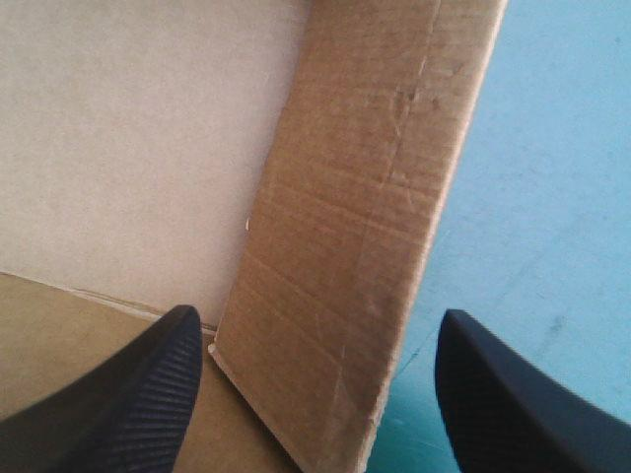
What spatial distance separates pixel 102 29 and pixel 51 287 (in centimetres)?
13.6

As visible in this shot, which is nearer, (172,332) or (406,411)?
(172,332)

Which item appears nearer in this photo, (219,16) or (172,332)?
(172,332)

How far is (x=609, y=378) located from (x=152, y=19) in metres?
0.295

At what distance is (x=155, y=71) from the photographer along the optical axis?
25.1 centimetres

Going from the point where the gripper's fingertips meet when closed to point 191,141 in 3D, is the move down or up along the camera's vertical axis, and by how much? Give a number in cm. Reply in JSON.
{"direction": "up", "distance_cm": 6.9}

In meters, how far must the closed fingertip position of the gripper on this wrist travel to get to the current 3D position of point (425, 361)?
0.149

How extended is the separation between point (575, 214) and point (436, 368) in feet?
0.542

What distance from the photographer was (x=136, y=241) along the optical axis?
0.835 feet

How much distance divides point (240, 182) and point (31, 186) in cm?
10.9

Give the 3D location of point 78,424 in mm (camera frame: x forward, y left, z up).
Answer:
(70, 33, -30)

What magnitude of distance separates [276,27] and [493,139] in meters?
0.123

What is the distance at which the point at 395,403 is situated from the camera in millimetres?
254

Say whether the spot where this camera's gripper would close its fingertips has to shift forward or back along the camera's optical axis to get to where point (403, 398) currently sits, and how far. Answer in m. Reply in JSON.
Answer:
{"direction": "forward", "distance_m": 0.132}

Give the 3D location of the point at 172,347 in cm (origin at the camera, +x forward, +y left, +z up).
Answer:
(9.8, 2.9, -2.7)

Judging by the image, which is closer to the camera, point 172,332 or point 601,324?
point 172,332

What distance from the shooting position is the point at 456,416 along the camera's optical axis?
0.350 feet

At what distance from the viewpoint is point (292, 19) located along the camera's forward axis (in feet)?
0.799

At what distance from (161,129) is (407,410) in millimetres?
193

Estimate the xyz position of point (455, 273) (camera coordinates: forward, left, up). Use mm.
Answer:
(250, -72, -31)

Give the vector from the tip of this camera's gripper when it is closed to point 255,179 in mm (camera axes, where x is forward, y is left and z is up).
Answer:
(128, 31, 50)

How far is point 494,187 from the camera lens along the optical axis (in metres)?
0.248

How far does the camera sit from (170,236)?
0.254 meters

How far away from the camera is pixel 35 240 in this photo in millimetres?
256

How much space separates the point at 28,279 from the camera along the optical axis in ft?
0.845
